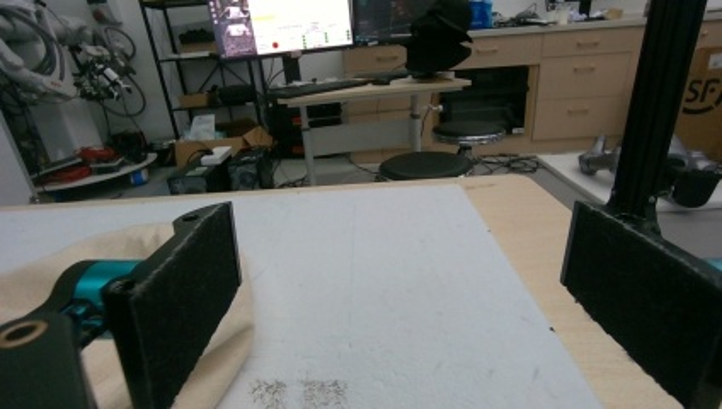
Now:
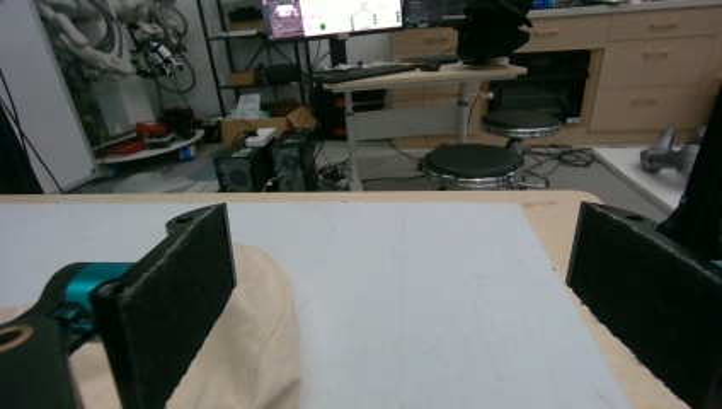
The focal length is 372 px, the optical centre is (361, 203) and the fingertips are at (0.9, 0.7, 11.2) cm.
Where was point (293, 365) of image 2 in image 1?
[246, 313]
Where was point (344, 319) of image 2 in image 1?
[297, 283]
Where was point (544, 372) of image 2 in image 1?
[478, 306]
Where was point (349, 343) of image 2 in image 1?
[302, 300]
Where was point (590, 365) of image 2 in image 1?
[517, 297]
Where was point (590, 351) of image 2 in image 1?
[518, 289]
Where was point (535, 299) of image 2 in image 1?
[472, 254]
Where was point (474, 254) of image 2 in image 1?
[418, 225]
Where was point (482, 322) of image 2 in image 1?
[425, 275]
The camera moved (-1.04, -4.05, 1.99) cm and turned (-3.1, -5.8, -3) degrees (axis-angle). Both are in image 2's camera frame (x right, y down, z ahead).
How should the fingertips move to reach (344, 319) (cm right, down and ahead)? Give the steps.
Same point in image 1: (297, 283)
Lens distortion: small
Corrected for the turn = (297, 283) rotated by (3.1, 5.8, 3) degrees = (332, 259)
Parallax in y = 259 - 319 = -60 px
Pixels from centre = 259 - 203 = 56 px
Depth = (focal length × move down - pixels from centre × move ahead) / parallax = (372 × (-4.05) - 56 × 1.99) / (-60) = (-1506.6 - 111.44) / (-60) = -1618.04 / (-60) = 27.0 cm
Right of the camera = (x - centre x) × depth / focal length = (344 - 361) × 27.0 / 372 = -1.2 cm
Down from the camera = (y - centre y) × depth / focal length = (319 - 203) × 27.0 / 372 = 8.4 cm
Offset = (right, down, depth) - fingertips = (-1.2, 8.4, 27.0) - (0.9, 0.7, 11.2) = (-2.1, 7.7, 15.8) cm
Between the fingers? no
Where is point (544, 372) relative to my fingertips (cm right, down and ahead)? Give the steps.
Same point in image 1: (478, 306)
Lens distortion: small
Corrected for the turn = (478, 306) rotated by (3.1, 5.8, 3) degrees = (514, 295)
Parallax in y = 295 - 372 = -77 px
Pixels from centre = 295 - 203 = 92 px
Depth = (focal length × move down - pixels from centre × move ahead) / parallax = (372 × (-4.05) - 92 × 1.99) / (-77) = (-1506.6 - 183.08) / (-77) = -1689.68 / (-77) = 21.9 cm
Right of the camera = (x - centre x) × depth / focal length = (544 - 361) × 21.9 / 372 = 10.8 cm
Down from the camera = (y - centre y) × depth / focal length = (372 - 203) × 21.9 / 372 = 9.9 cm
Offset = (right, down, depth) - fingertips = (10.8, 9.9, 21.9) - (0.9, 0.7, 11.2) = (9.9, 9.2, 10.7) cm
Between the fingers? no
